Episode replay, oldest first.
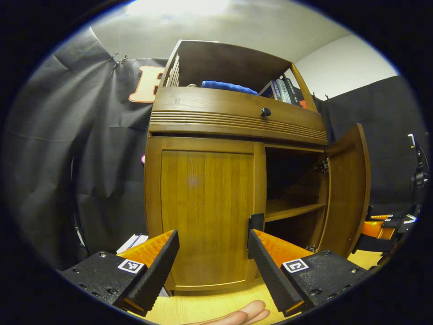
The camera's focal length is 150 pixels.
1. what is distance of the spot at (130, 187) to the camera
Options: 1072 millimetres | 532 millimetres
532 millimetres
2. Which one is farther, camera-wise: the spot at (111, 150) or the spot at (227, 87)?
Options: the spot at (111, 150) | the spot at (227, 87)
the spot at (111, 150)
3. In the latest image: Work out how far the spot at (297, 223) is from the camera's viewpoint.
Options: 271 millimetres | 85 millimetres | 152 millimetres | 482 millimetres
482 millimetres
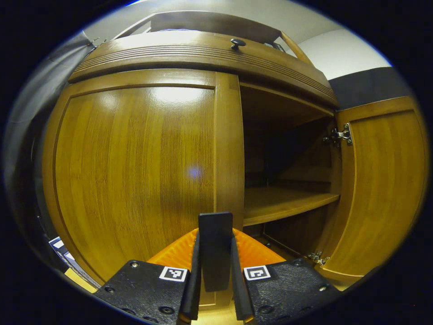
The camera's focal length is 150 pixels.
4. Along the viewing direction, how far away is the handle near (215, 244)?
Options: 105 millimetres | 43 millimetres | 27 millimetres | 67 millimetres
105 millimetres
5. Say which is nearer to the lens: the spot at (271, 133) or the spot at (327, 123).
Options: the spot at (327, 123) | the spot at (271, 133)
the spot at (327, 123)
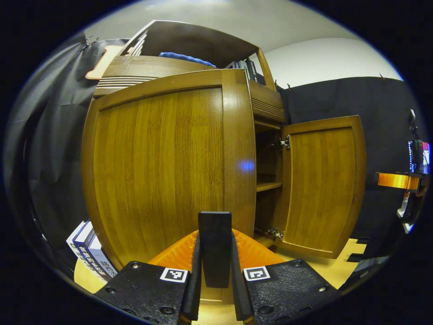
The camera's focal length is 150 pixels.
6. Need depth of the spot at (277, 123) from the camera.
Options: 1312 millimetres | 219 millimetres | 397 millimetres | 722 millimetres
397 millimetres
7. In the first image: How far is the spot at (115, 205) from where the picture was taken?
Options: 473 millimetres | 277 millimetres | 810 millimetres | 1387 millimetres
473 millimetres
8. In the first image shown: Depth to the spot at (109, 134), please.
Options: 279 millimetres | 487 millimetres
487 millimetres
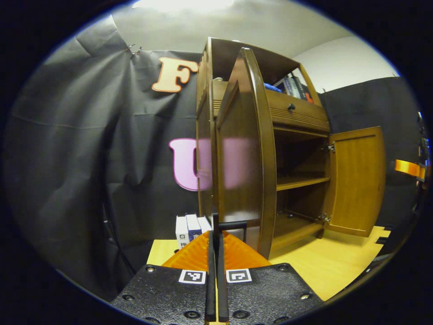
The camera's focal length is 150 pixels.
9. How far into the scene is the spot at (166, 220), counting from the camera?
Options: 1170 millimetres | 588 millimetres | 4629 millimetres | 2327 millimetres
588 millimetres
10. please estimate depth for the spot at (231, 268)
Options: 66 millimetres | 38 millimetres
66 millimetres
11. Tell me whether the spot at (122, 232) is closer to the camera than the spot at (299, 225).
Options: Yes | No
Yes
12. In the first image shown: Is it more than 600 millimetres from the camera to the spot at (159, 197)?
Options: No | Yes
No
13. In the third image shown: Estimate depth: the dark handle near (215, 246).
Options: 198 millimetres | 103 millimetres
103 millimetres
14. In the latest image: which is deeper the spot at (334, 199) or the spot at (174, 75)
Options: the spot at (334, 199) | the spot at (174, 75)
the spot at (174, 75)
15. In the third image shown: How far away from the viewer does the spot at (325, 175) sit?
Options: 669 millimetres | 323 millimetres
323 millimetres
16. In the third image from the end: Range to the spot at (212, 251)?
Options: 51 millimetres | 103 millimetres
103 millimetres
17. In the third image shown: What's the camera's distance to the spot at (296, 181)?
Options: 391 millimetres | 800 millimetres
391 millimetres
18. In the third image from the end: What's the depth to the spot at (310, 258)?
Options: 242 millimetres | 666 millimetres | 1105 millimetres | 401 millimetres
242 millimetres
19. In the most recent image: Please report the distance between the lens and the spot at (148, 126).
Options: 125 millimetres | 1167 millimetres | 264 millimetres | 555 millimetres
555 millimetres
